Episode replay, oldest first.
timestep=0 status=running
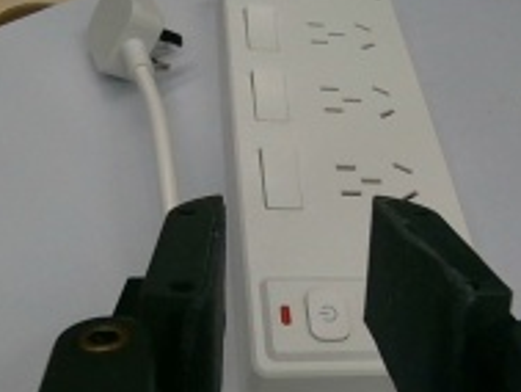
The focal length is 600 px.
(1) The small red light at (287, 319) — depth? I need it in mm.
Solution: Around 184 millimeters.
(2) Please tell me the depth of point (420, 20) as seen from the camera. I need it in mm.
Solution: Around 347 millimeters.
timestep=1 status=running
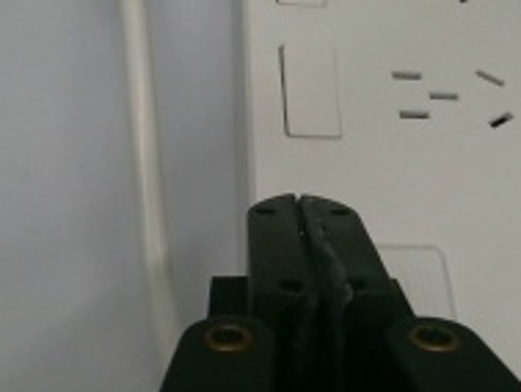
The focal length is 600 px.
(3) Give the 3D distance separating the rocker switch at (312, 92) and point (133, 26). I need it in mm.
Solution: Around 48 millimeters.
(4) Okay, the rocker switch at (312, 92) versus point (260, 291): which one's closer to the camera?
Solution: Point (260, 291).
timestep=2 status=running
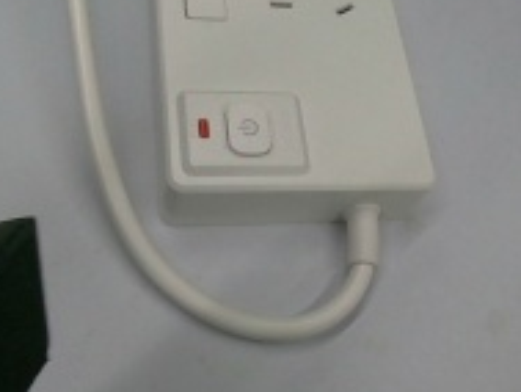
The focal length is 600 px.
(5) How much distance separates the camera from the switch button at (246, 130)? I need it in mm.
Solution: Around 181 millimeters.
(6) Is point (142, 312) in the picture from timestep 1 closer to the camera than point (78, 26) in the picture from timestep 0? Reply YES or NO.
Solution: YES.
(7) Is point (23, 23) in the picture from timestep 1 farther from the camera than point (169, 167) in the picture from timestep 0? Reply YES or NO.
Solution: NO.
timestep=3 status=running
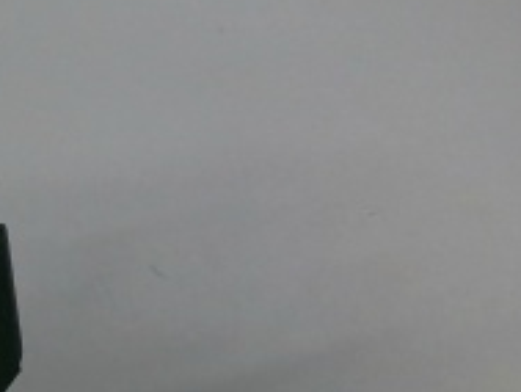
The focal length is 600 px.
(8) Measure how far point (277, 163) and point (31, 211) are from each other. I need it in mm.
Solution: Around 71 millimeters.
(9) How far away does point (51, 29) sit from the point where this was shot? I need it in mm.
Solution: Around 180 millimeters.
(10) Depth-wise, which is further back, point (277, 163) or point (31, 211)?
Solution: Point (277, 163).
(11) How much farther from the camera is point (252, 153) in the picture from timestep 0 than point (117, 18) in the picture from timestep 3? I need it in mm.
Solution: 40 millimeters.
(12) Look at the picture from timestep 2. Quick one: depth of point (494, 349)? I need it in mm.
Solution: Around 195 millimeters.
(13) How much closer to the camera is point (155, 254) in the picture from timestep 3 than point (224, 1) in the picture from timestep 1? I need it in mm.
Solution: 46 millimeters.
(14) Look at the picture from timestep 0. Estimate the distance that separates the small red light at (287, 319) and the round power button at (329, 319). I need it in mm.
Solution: Around 13 millimeters.
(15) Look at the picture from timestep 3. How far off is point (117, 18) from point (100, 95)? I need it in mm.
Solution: Around 31 millimeters.
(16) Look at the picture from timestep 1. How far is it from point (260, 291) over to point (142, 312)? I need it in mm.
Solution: Around 69 millimeters.
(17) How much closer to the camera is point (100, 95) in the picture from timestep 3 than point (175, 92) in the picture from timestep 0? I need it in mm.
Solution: 107 millimeters.
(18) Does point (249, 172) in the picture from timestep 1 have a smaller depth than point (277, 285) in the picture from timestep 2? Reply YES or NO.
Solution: YES.
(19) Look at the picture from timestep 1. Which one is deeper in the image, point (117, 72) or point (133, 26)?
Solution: Point (117, 72).
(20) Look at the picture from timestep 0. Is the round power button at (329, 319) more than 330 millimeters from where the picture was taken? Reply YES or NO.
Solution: NO.
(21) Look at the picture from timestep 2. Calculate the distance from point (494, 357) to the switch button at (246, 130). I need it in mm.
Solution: Around 109 millimeters.
